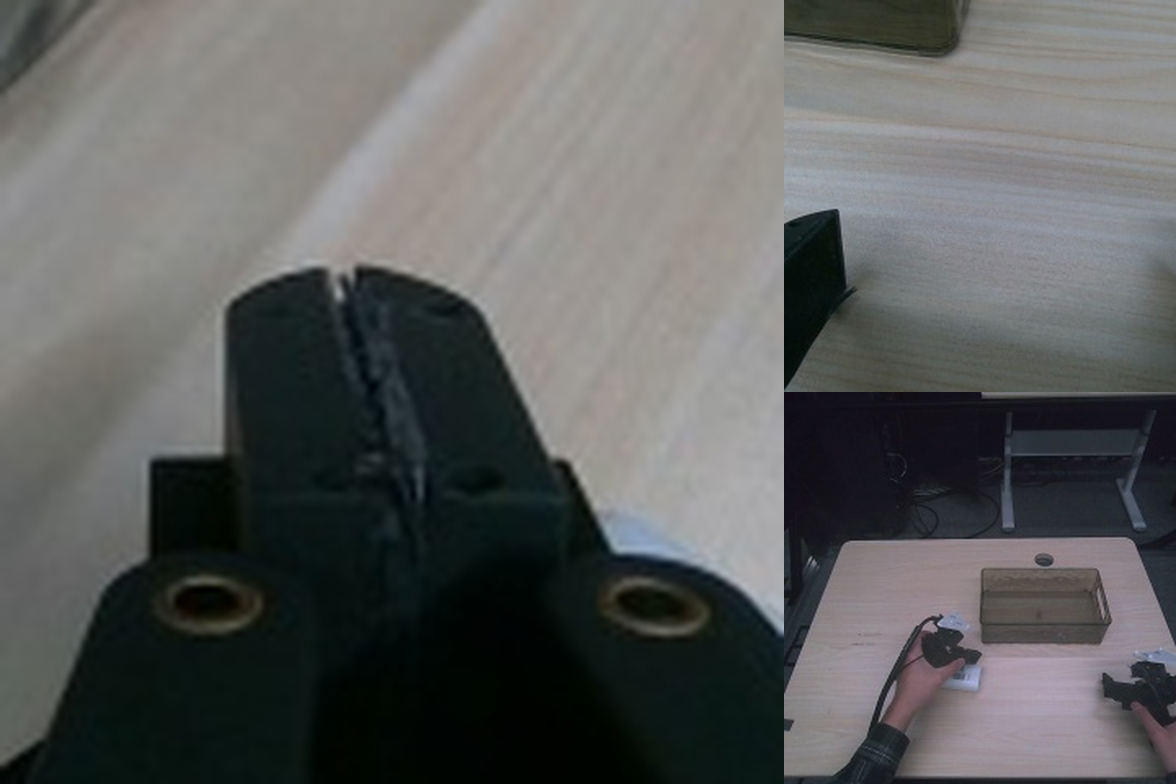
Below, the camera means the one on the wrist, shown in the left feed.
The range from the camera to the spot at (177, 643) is 6.8 centimeters.
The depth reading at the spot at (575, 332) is 14.8 centimeters.
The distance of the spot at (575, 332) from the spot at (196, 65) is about 5.1 centimeters.
